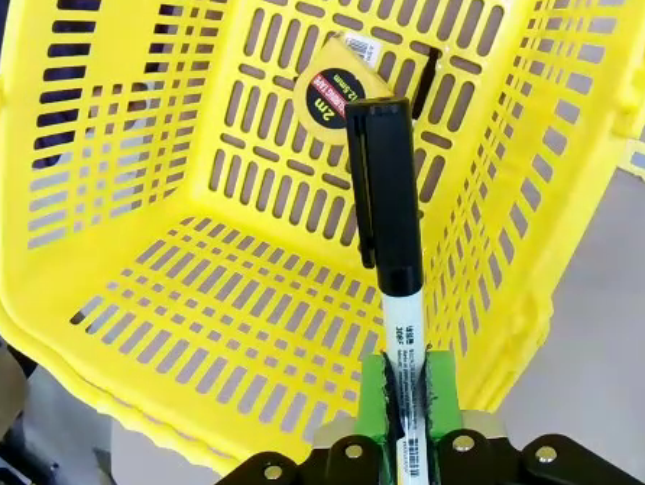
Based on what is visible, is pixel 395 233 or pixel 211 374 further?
pixel 211 374

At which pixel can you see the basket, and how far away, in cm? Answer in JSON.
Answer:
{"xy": [101, 94], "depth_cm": 26.5}

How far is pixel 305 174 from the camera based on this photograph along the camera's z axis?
37.3 cm

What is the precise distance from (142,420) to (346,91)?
226 millimetres

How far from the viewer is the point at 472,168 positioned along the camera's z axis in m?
0.32

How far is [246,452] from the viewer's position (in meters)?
0.24

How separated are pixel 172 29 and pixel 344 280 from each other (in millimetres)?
206

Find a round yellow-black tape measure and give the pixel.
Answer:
(342,93)

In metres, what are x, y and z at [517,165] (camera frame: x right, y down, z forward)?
(0.087, -0.034, 0.222)

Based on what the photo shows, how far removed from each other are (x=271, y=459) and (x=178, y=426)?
0.16m

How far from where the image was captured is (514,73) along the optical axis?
0.915 ft

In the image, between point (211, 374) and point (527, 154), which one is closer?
point (527, 154)

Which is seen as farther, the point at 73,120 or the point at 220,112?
the point at 220,112

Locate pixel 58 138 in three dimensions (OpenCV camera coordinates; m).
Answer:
(-0.143, -0.054, 0.254)

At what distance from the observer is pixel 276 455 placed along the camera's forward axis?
4.09 inches

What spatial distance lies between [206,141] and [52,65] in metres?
0.17

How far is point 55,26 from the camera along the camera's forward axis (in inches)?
8.44

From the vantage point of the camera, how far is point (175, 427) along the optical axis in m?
0.24

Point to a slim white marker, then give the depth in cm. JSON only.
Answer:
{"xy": [404, 340], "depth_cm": 13.5}

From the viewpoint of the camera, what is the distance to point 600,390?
1.235 feet
